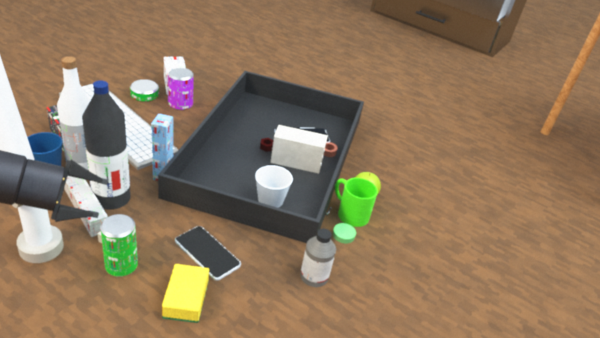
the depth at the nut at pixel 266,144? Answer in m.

The camera sees the nut at pixel 266,144 at a depth of 1.52 metres.

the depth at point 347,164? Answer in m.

The camera sees point 347,164 at a depth of 1.54 metres.

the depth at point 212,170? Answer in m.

The camera sees point 212,170 at a depth of 1.42 metres.

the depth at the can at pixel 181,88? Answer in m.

The camera sees the can at pixel 181,88 at a depth of 1.59 metres.

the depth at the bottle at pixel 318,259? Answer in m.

The camera sees the bottle at pixel 318,259 at a depth of 1.11 metres.

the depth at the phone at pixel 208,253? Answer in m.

The camera sees the phone at pixel 208,253 at a depth of 1.19 metres.

